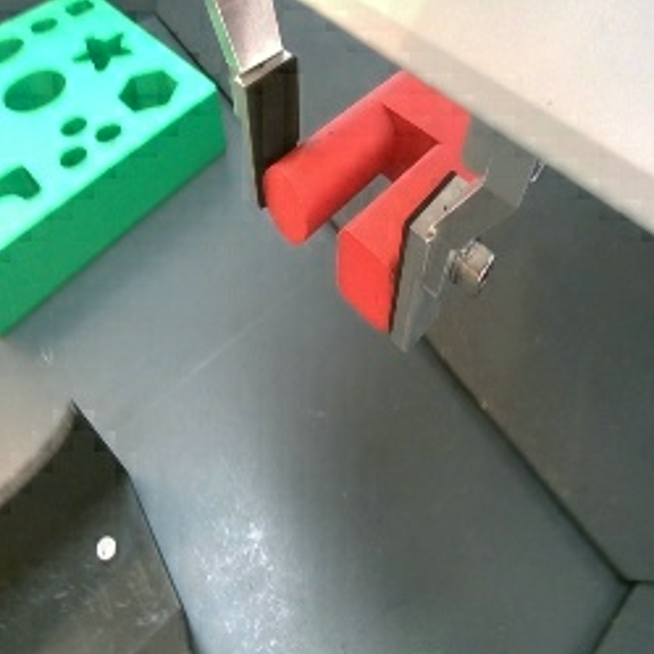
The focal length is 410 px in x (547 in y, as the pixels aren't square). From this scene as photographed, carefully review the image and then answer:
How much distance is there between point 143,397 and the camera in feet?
0.93

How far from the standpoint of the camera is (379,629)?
0.740 ft

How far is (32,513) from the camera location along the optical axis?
21.0 cm

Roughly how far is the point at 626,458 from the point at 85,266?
39.2cm

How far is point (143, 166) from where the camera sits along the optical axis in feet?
1.10

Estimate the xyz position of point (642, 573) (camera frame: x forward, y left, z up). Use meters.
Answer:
(0.227, -0.173, -0.102)

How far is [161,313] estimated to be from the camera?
1.030 ft

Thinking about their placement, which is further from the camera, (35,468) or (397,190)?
(35,468)

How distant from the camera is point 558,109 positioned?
0.208 feet

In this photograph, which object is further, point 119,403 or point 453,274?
point 119,403

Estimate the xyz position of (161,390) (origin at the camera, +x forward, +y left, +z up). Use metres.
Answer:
(0.286, 0.117, -0.033)

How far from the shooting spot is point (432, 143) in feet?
0.49

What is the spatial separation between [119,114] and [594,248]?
362 mm

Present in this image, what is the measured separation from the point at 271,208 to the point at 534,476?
8.53 inches

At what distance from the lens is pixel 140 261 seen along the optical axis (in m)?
0.34

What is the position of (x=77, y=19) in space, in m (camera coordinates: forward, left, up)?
(0.410, 0.256, 0.237)

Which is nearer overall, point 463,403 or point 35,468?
point 35,468

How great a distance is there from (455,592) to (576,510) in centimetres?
8.2

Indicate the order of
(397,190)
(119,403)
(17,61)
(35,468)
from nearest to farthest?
(397,190)
(35,468)
(119,403)
(17,61)

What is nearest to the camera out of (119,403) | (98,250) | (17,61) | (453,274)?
(453,274)

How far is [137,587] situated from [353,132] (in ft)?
0.70

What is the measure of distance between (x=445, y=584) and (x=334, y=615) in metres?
0.07

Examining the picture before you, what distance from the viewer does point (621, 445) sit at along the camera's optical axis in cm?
23.2
